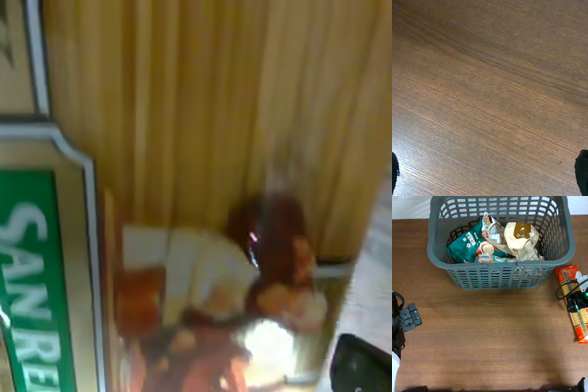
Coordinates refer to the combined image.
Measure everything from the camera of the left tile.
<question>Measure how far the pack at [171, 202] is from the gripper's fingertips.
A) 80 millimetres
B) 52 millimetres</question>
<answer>B</answer>
